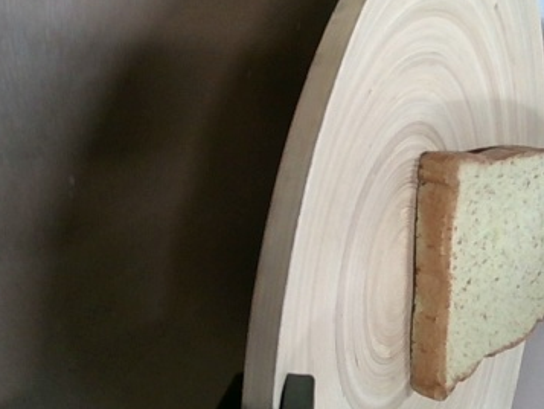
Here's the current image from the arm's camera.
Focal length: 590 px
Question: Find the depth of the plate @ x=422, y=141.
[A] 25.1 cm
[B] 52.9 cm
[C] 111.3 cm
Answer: [A]

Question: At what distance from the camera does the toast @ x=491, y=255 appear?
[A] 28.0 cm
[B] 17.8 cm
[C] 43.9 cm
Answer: [A]

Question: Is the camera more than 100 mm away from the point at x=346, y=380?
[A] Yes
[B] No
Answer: [A]

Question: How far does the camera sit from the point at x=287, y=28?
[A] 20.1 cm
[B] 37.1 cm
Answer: [A]

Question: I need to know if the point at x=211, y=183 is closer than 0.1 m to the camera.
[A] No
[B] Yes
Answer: [A]

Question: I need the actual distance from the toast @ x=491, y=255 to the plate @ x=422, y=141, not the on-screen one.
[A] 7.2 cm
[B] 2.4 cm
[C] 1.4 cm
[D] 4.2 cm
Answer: [A]

